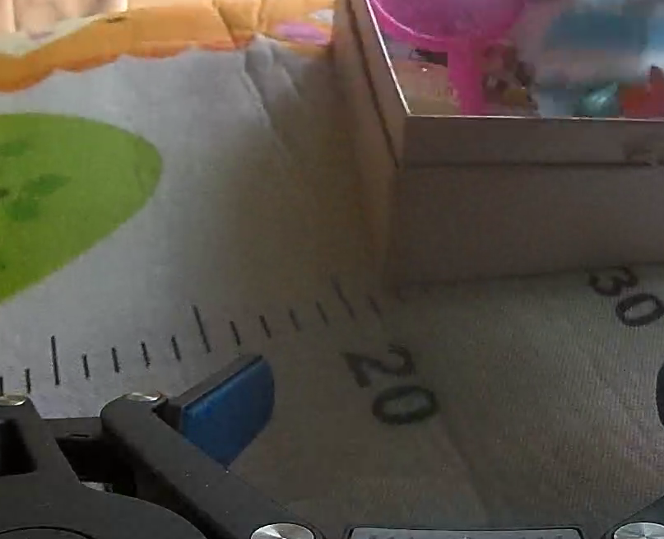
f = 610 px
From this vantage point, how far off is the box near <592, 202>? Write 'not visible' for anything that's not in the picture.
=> 19 cm
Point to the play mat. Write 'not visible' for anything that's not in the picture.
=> <132, 177>
